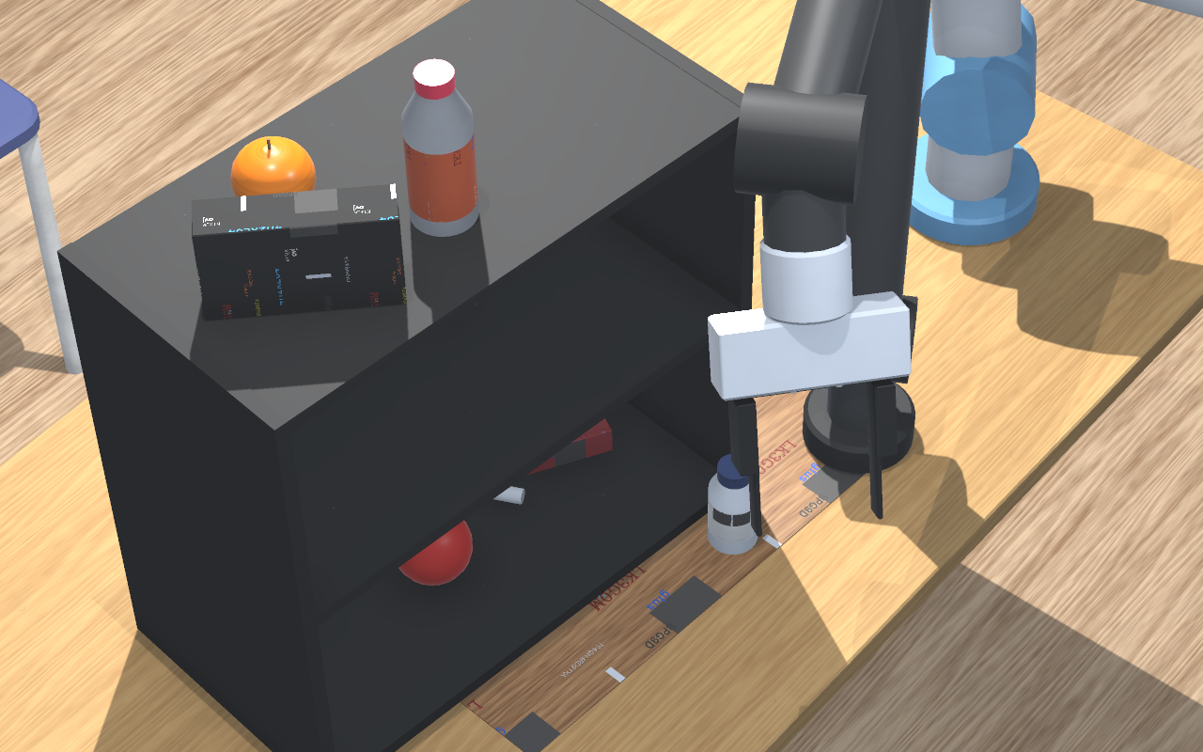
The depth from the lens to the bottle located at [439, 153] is 209 cm.
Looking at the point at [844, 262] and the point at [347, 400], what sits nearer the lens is the point at [844, 262].
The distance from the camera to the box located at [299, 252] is 205 cm.
